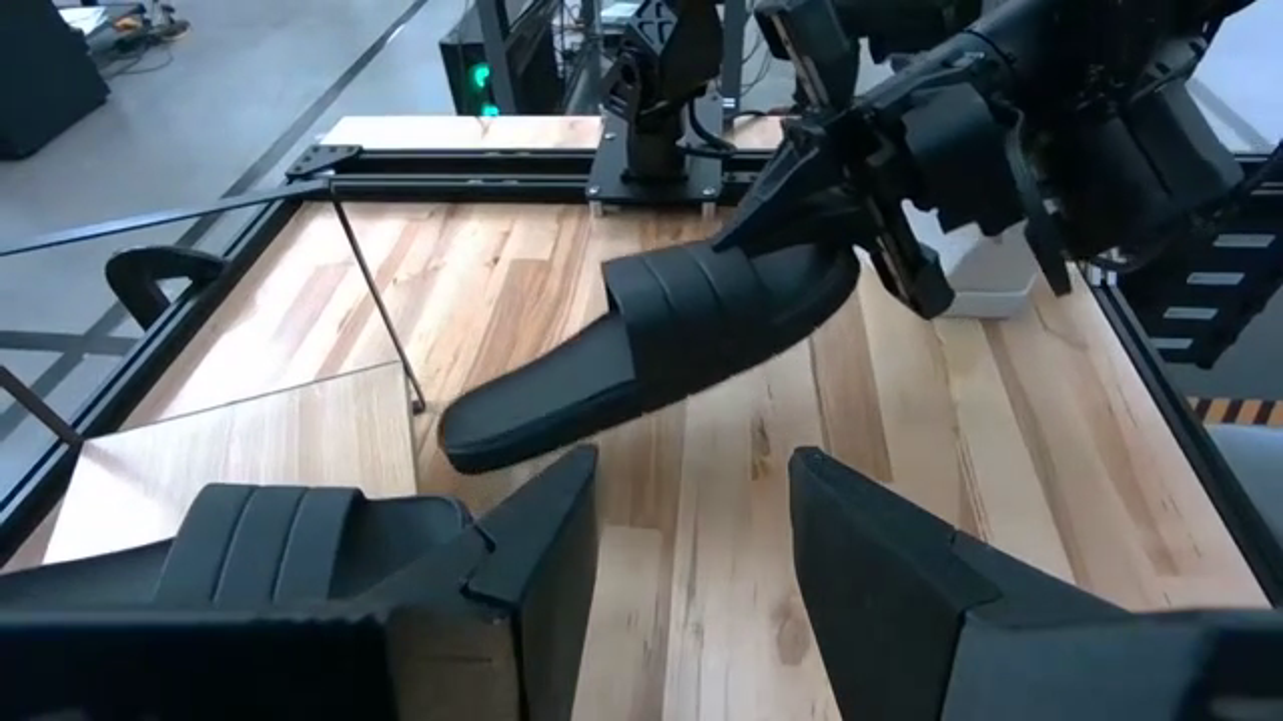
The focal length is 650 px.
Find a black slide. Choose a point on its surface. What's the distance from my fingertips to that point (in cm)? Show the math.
Where the fingertips would meet: at (706, 479), depth ≈ 11.0 cm
Black slide: at (710, 309), depth ≈ 31.0 cm
Ahead = object depth - fingertip depth = 31.0 - 11.0 = 20.0 cm
Right of the fingertips ≈ 2.1 cm
Down from the fingertips ≈ -4.6 cm
Distance = √(ahead² + right² + down²) = √(20.0² + 2.1² + (-4.6)²) = 20.6 cm
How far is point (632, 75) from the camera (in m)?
0.545
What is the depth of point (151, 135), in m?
2.759
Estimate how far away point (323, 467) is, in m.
0.382
